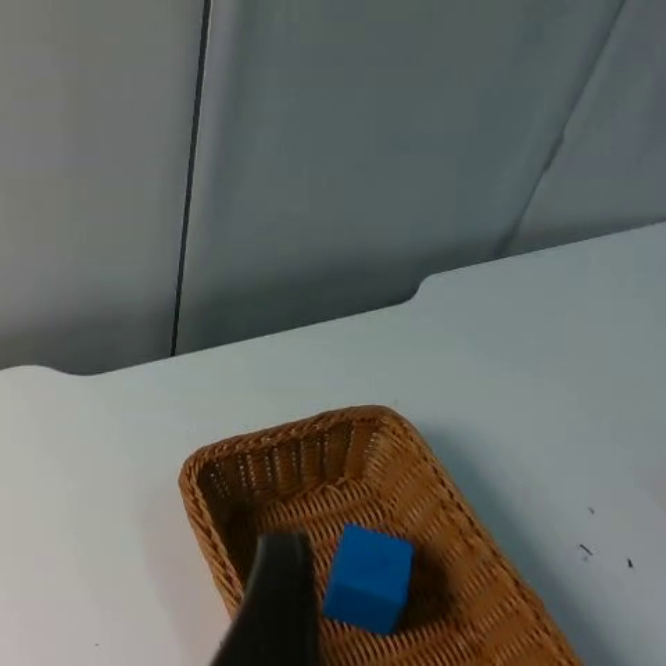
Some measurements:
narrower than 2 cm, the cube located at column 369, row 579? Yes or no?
No
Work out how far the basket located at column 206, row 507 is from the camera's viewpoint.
59.5 cm
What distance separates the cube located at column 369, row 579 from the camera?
57.2 cm
